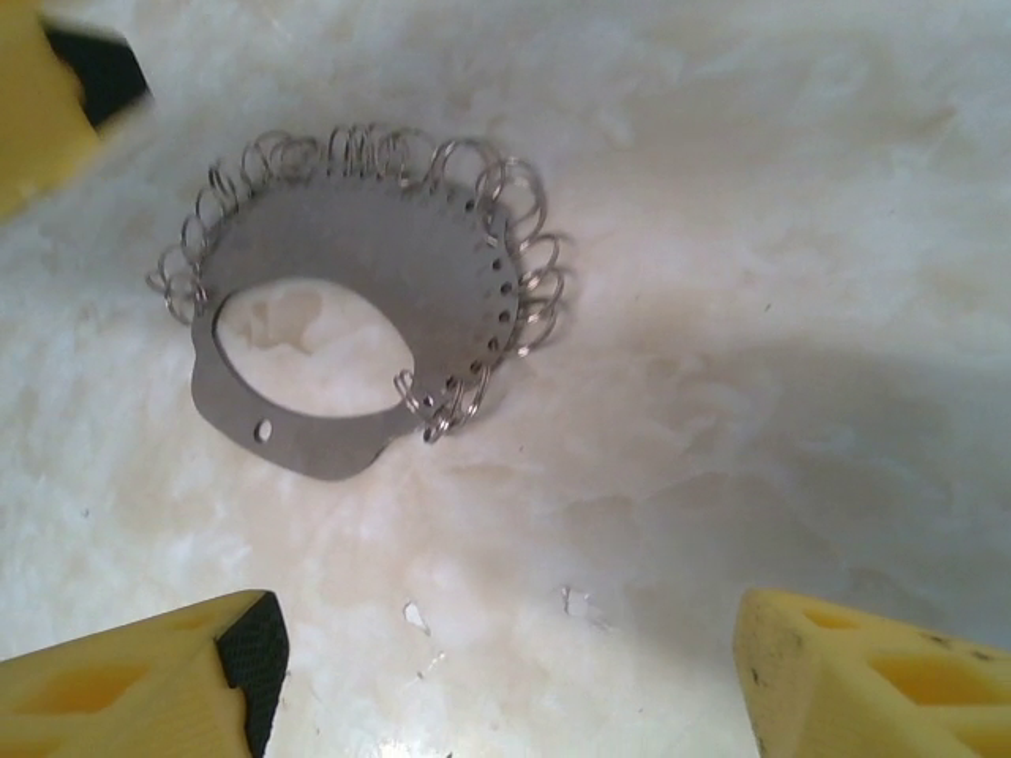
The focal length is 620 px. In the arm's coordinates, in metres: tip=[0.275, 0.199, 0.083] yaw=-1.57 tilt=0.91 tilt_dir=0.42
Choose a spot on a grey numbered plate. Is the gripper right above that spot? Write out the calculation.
Grey numbered plate: pixel (413, 251)
Where the gripper would land: (644, 619)
Gap right in the picture ≈ -0.072 m
Gap up in the picture ≈ 0.124 m
Picture right, in the arm's axes = (cos(yaw), sin(yaw)) = (cos(-1.57), sin(-1.57)) = (0.001, -1.000)
Picture up, in the arm's axes = (-sin(yaw), cos(yaw)) = (1.000, 0.001)
Move = gap right × picture right + gap up × picture up = -0.072 × (0.001, -1.000) + 0.124 × (1.000, 0.001) = (0.124, 0.072) m
Target = tip + move = (0.275, 0.199) + (0.124, 0.072) = (0.399, 0.271) m
Distance to move = √(0.124² + 0.072²) = 0.143 m
Lined up (within 0.02 m)? 0.143 ≥ 0.02, so no
